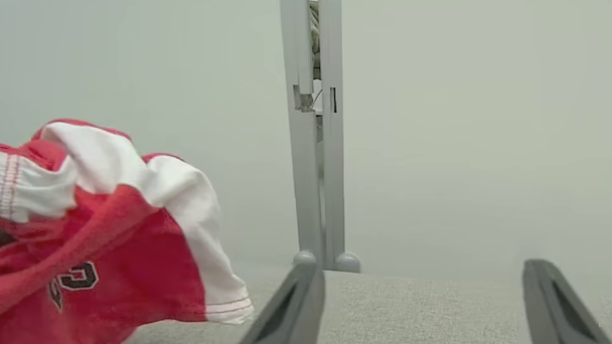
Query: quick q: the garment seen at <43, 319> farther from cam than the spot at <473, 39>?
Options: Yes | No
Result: No
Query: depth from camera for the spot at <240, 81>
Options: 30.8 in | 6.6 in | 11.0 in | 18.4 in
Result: 30.8 in
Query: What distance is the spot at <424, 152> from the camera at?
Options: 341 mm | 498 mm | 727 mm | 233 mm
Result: 727 mm
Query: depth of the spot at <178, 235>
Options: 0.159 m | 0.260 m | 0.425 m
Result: 0.260 m
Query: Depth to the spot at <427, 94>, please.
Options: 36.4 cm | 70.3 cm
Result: 70.3 cm
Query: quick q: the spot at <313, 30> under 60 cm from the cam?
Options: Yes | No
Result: No
